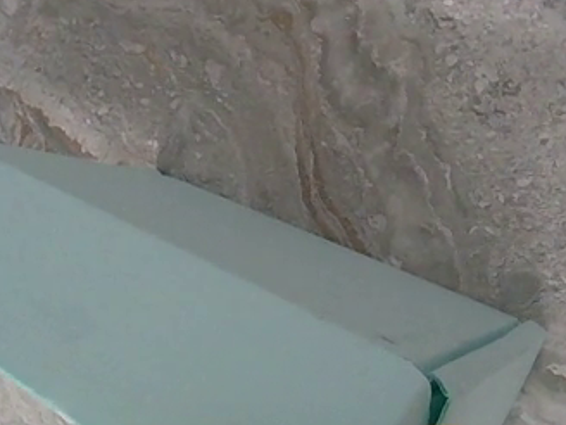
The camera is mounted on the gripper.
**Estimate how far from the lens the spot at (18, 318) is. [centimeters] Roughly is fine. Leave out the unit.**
13

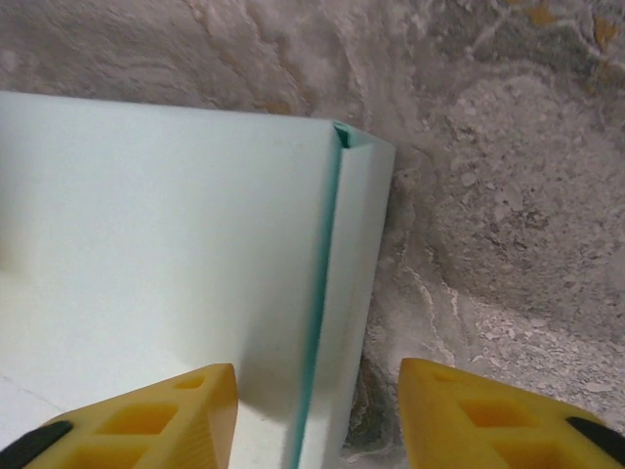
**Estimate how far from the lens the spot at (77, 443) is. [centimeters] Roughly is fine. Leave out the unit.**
6

